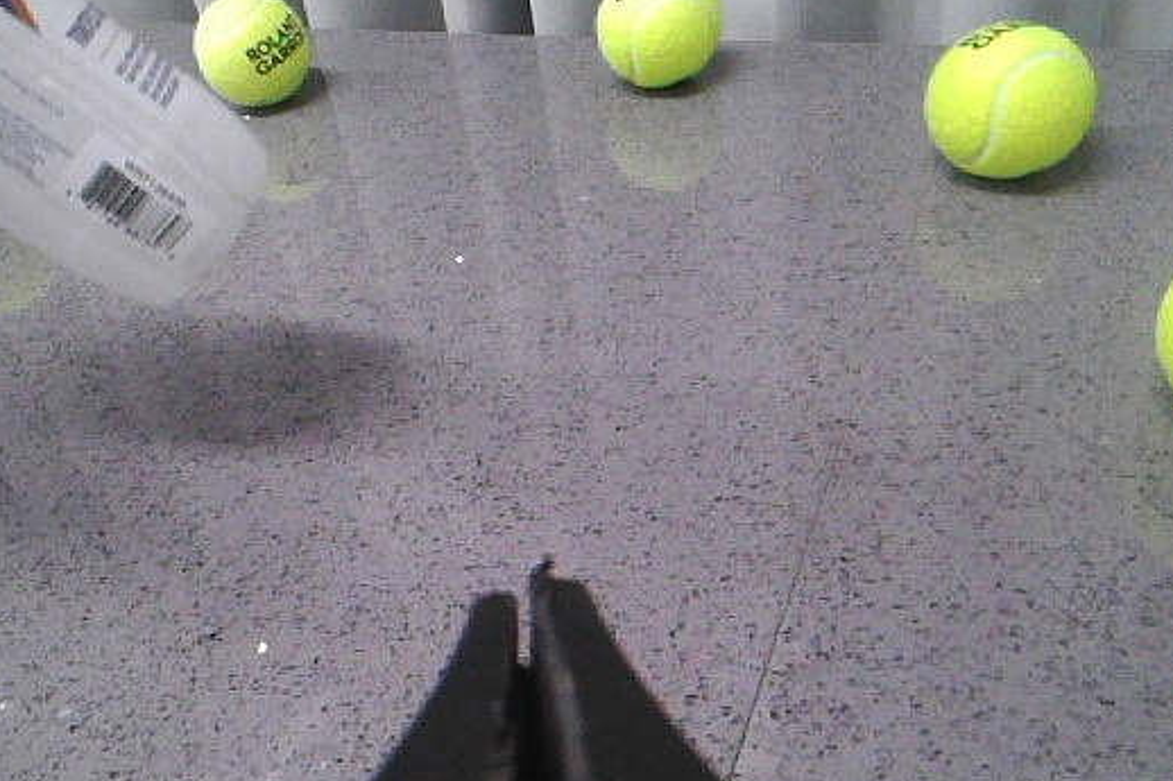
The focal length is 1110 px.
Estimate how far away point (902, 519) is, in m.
0.346
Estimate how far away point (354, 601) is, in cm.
35.1
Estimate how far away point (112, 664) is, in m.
0.345
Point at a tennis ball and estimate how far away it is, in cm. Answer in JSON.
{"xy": [1013, 87], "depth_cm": 45.8}
